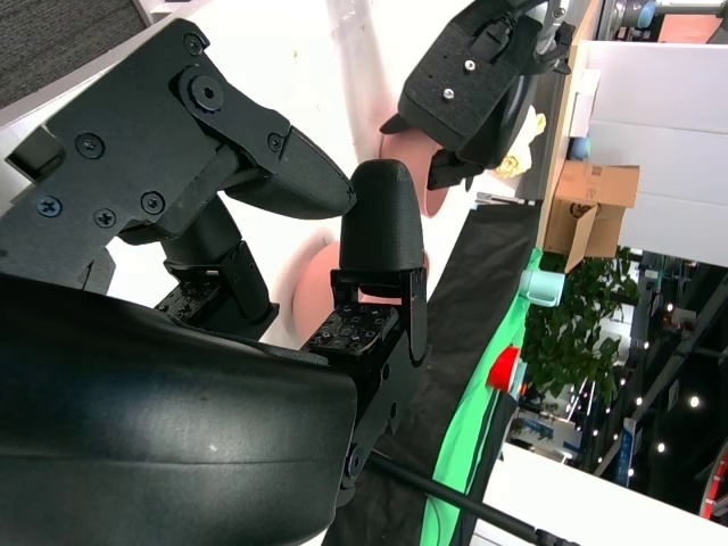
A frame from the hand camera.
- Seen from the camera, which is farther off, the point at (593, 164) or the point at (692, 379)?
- the point at (692, 379)
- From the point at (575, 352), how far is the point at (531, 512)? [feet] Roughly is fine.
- around 7 ft
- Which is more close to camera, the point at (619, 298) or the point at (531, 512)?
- the point at (531, 512)
